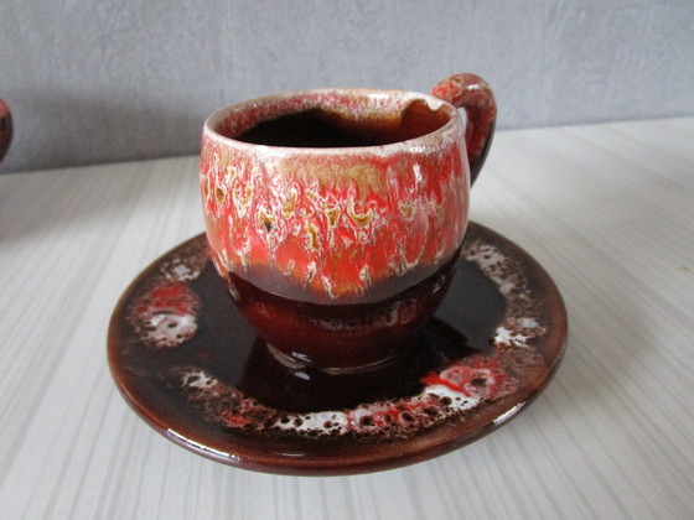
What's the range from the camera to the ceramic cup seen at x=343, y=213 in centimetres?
approximately 20.7 cm
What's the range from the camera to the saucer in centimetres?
approximately 21.5 cm
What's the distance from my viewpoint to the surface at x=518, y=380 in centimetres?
approximately 21.4 cm
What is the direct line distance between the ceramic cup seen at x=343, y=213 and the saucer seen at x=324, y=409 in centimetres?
approximately 5.2 cm
